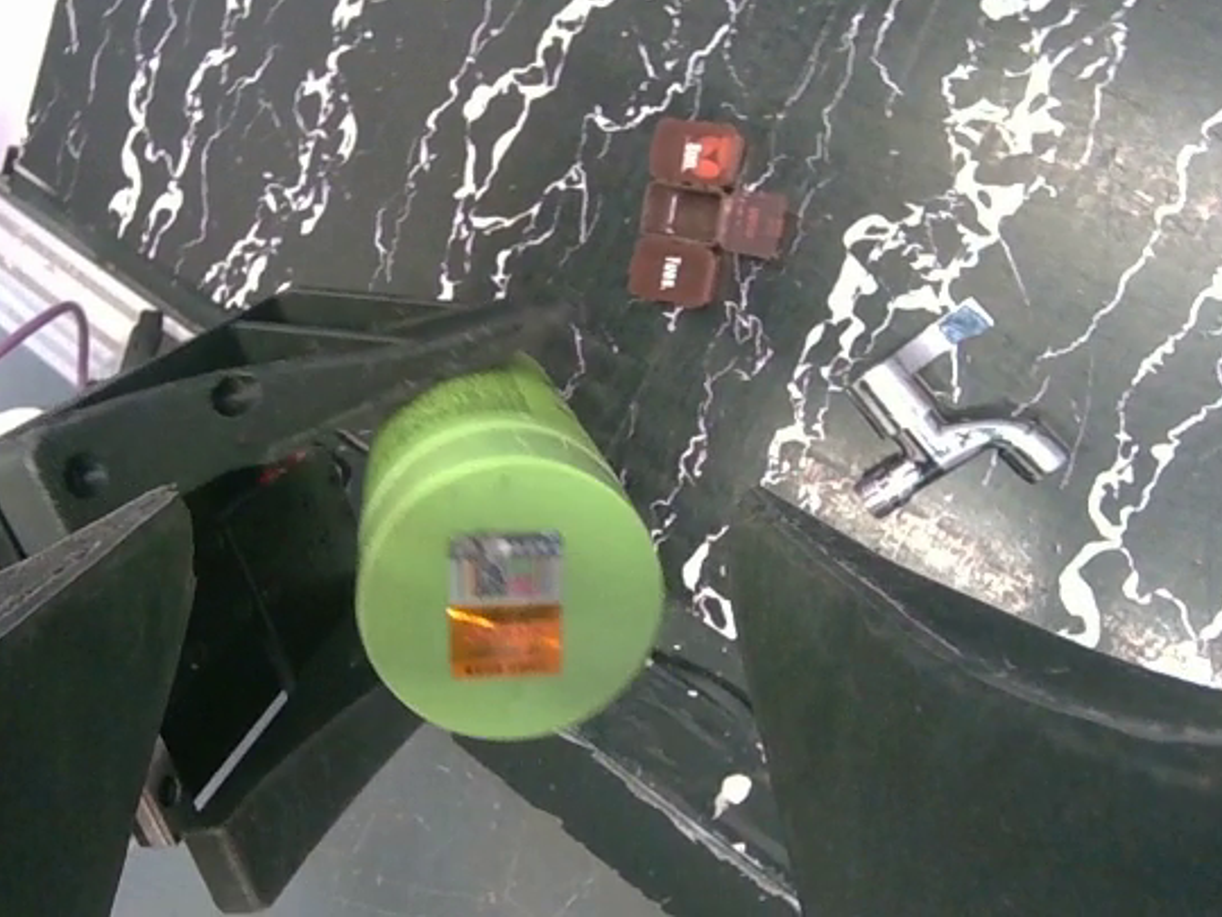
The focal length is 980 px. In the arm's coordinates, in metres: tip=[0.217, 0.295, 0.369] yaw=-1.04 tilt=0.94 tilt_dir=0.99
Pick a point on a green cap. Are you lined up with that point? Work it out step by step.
Green cap: at (508, 549)
Spot straight below the gripper: (471, 504)
Error right in the image ≈ 0.004 m
Error up in the image ≈ -0.007 m
Image right, in the arm's axes = (cos(yaw), sin(yaw)) = (cos(-1.04), sin(-1.04)) = (0.506, -0.862)
Image up, in the arm's axes = (-sin(yaw), cos(yaw)) = (0.862, 0.506)
Move = error right × image right + error up × image up = 0.004 × (0.506, -0.862) + (-0.007) × (0.862, 0.506) = (-0.004, -0.007) m
New position = tip + move = (0.217, 0.295) + (-0.004, -0.007) = (0.213, 0.288) m
Distance to move = √((-0.004)² + (-0.007)²) = 0.008 m
Lined up (within 0.02 m)? 0.008 < 0.02, so yes
